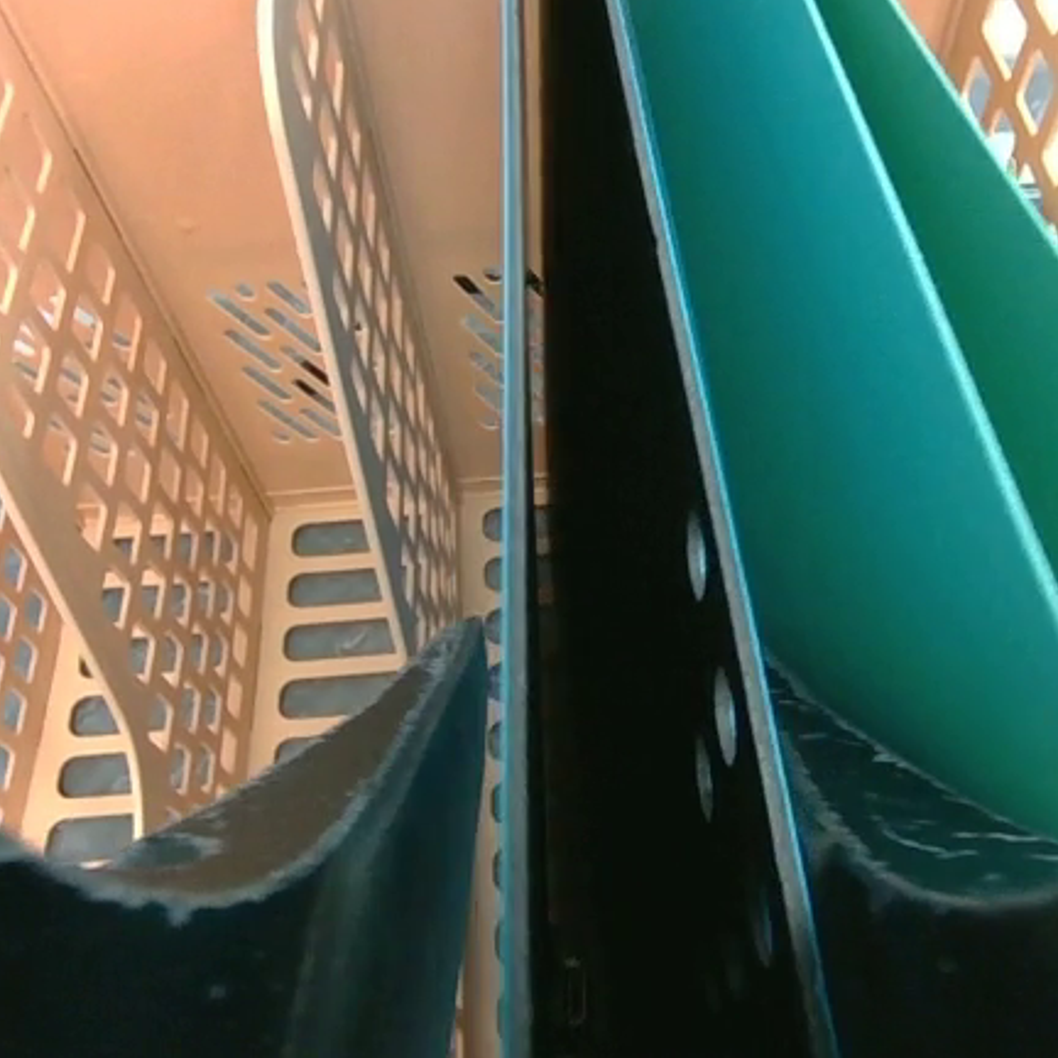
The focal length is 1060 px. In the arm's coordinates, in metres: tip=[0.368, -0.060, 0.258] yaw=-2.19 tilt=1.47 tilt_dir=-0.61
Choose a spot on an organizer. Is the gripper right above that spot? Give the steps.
Organizer: at (33, 314)
Going straight down, the gripper lands at: (648, 977)
Offset right in the image ≈ -0.143 m
Offset up in the image ≈ 0.118 m
Image right, in the arm's axes = (cos(yaw), sin(yaw)) = (cos(-2.19), sin(-2.19)) = (-0.580, -0.814)
Image up, in the arm's axes = (-sin(yaw), cos(yaw)) = (0.814, -0.580)
Move = offset right * image right + offset up * image up = -0.143 * (-0.580, -0.814) + 0.118 * (0.814, -0.580) = (0.179, 0.048) m
Goal = tip + move = (0.368, -0.060) + (0.179, 0.048) = (0.547, -0.012) m
Distance to move = sqrt(0.179^2 + 0.048^2) = 0.185 m
Lined up (within 0.02 m)? 0.185 >= 0.02, so no
